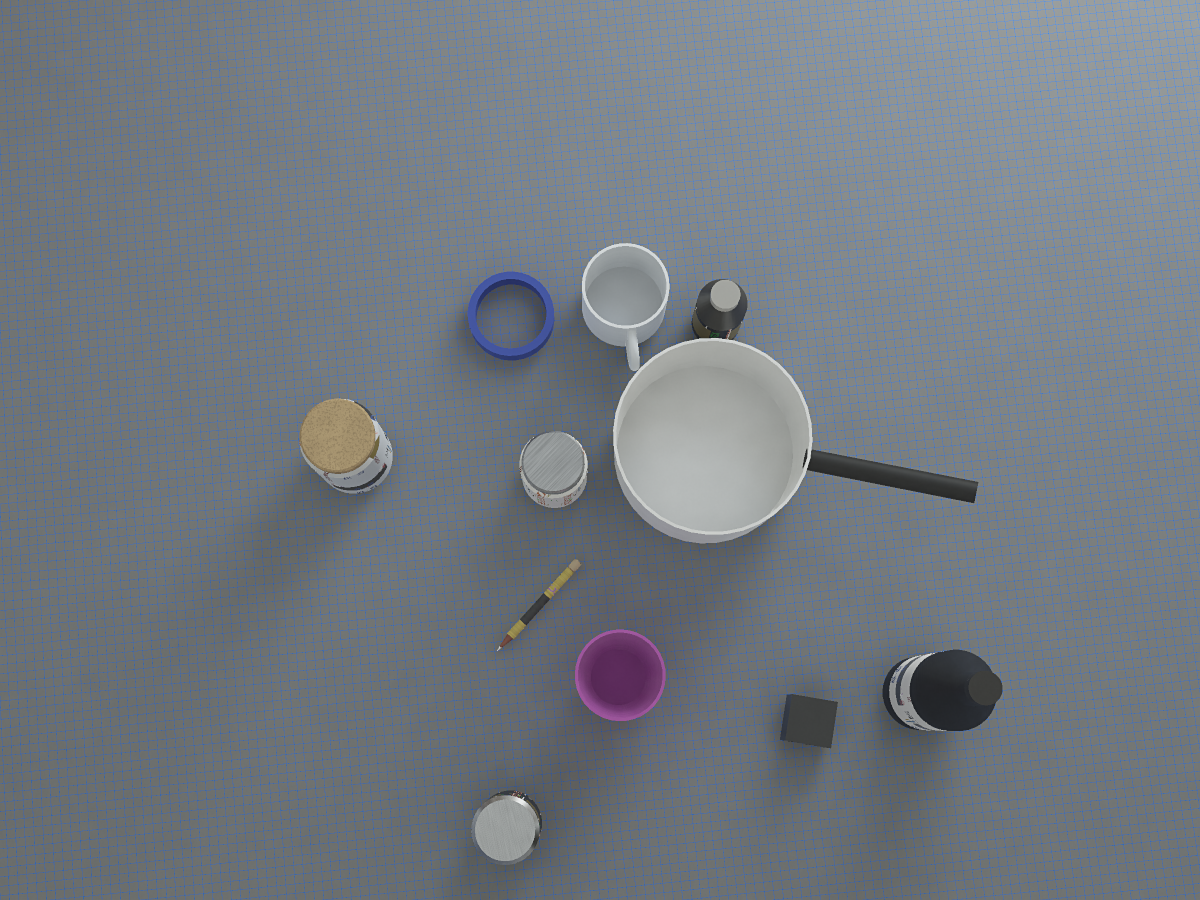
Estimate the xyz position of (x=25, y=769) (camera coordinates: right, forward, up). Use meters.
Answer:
(-0.594, 1.781, -0.330)

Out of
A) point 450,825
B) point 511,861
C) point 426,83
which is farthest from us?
point 426,83

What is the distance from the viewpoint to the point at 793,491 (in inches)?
67.67

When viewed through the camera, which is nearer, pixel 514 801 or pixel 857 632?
pixel 514 801

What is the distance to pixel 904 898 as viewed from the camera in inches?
69.73

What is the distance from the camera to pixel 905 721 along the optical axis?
174.8 cm

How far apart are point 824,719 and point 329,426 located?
1.901 ft

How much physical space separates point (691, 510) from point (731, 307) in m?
0.23

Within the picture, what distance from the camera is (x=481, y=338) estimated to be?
6.011 feet

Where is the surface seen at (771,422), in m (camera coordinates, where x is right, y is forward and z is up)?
(0.183, 1.842, 0.029)

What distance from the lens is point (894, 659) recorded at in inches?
71.21

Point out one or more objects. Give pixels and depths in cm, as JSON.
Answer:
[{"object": "pot", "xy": [729, 443], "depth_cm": 183.8}, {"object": "jar", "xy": [553, 469], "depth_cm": 172.8}]

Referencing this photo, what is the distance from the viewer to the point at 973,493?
1691 millimetres

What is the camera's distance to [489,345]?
1.83 metres

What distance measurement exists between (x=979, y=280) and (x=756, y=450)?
1.015 feet

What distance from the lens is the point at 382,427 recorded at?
1.84m

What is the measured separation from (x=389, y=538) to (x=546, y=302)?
11.86 inches

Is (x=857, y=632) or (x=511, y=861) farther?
(x=857, y=632)
